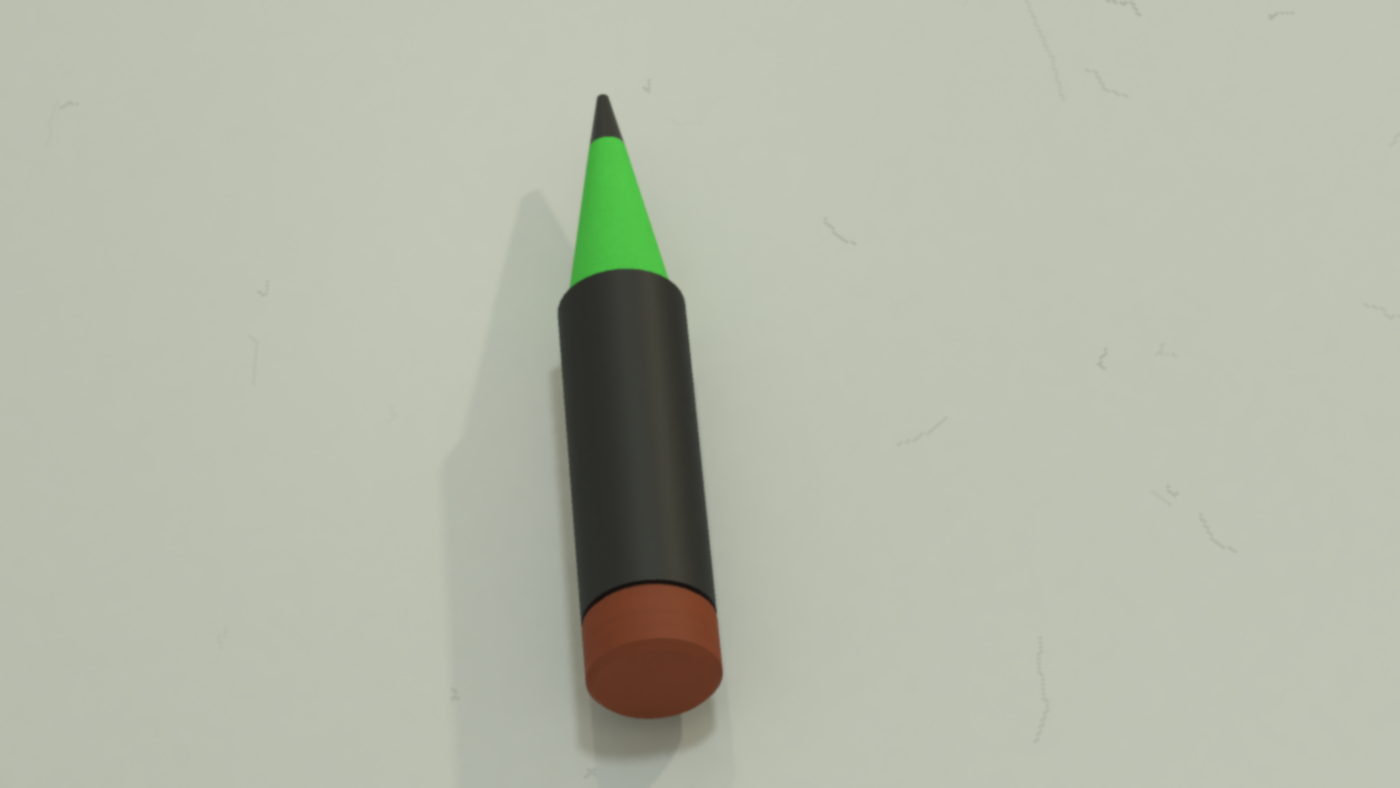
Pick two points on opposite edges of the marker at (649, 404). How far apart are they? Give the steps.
Physical size ≈ 1.7 cm
Opposite edges: (565, 411), (695, 401)
Apparent size = √((695 - 565)² + (411 - 401)²) = 130 px
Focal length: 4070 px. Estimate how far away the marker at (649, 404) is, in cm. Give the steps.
Depth = focal length · physical size / apparent size = 4070 · 1.7 / 130 = 53.2 cm
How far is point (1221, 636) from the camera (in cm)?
52.7
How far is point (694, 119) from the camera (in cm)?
58.6
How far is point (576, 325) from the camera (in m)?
0.544
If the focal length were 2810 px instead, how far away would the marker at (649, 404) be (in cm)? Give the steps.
Depth = focal length · physical size / apparent size = 2810 · 1.7 / 130 = 36.7 cm
